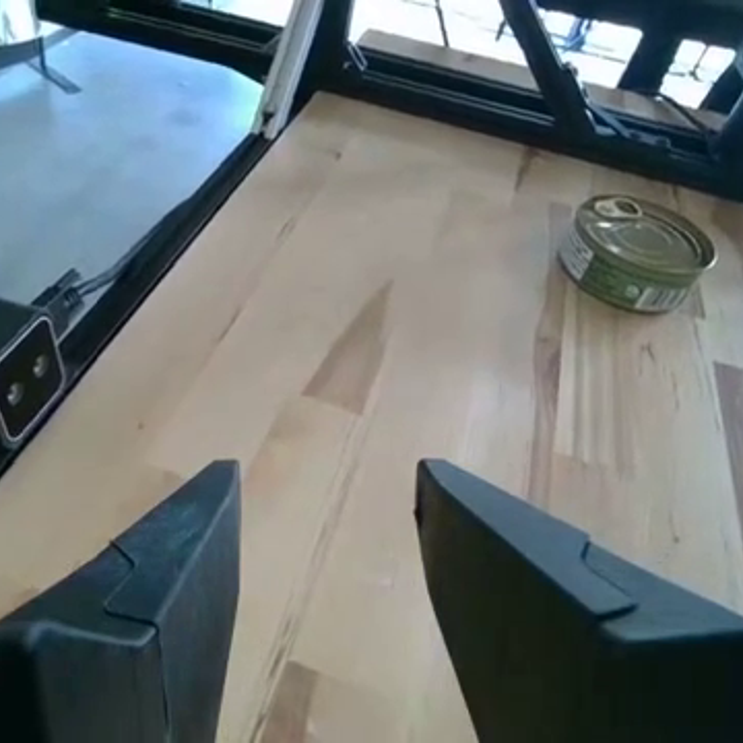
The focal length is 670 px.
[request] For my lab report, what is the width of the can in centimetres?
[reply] 7.8
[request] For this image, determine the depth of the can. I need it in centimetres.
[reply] 40.0
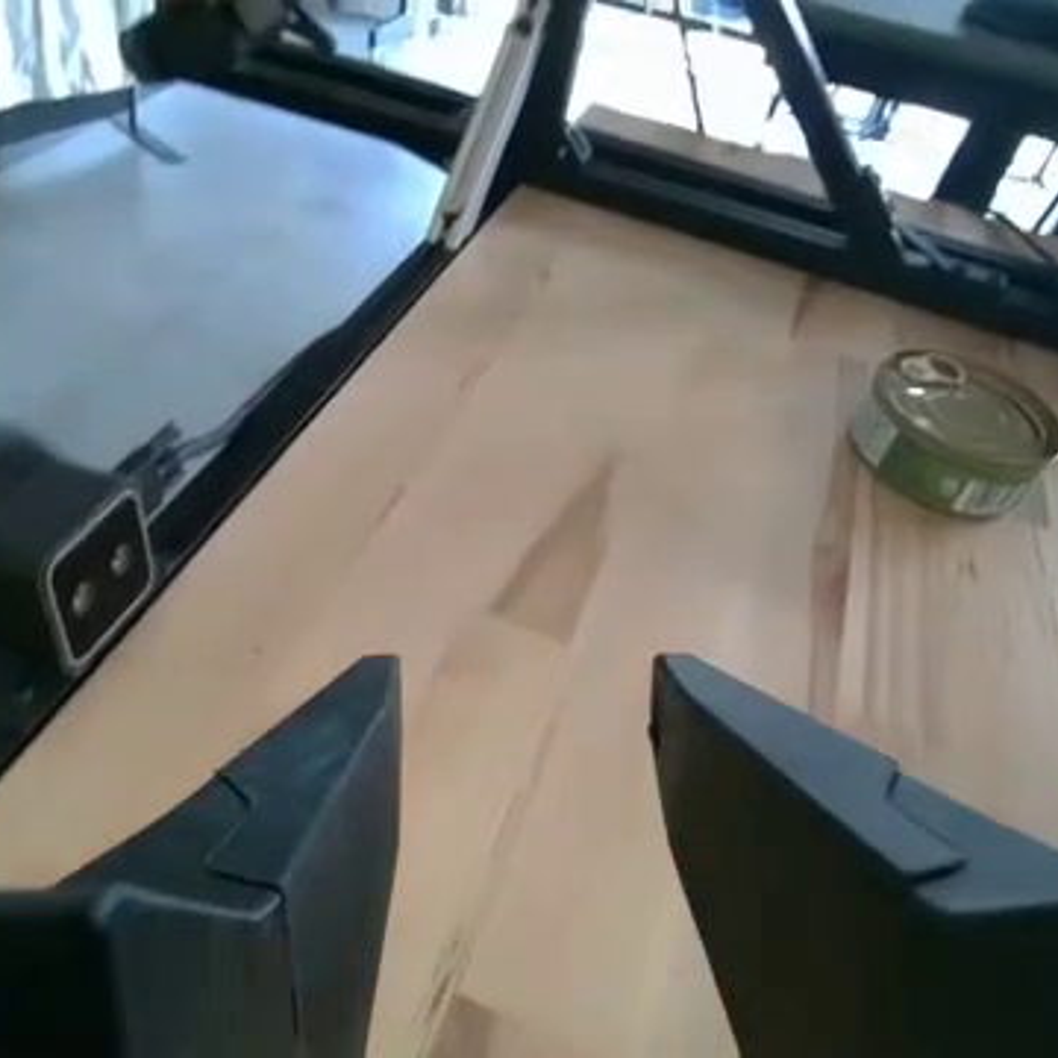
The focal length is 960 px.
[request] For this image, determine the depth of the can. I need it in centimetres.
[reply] 40.9
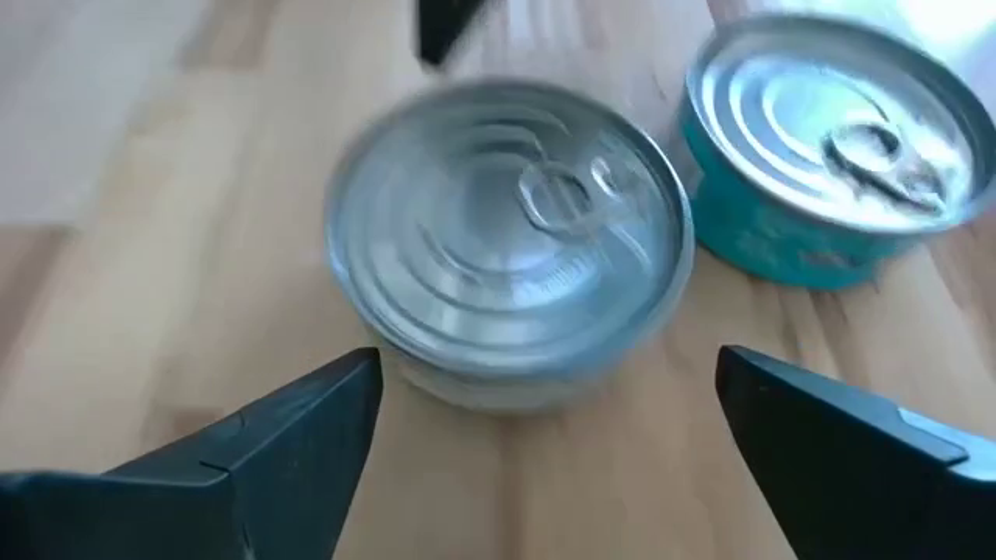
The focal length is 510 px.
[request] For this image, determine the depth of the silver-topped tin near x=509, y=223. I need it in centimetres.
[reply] 11.9
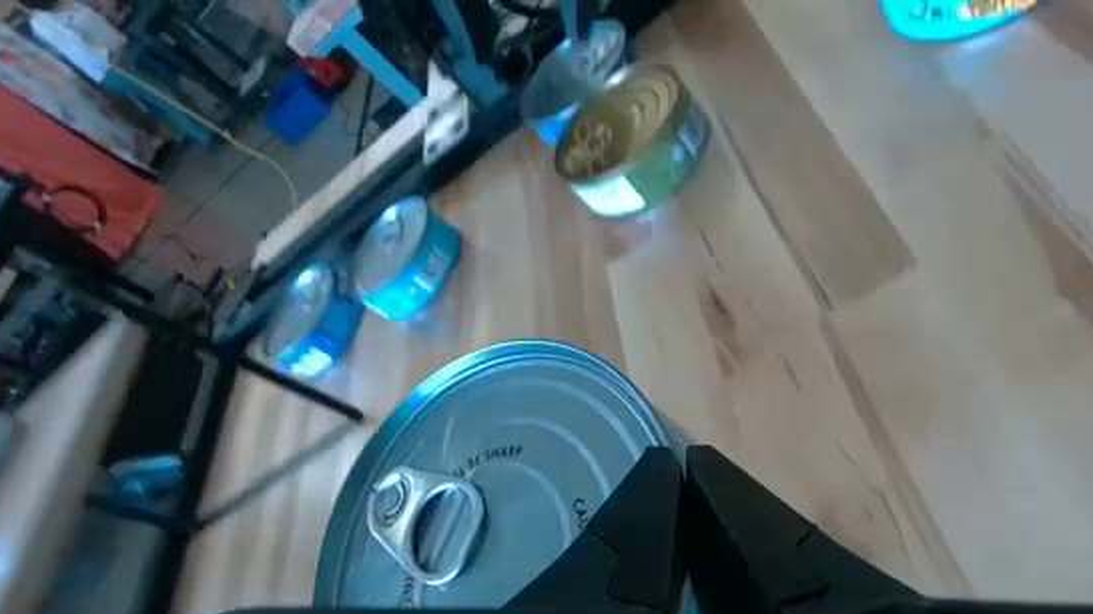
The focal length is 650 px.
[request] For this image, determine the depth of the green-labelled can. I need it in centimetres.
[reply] 34.3
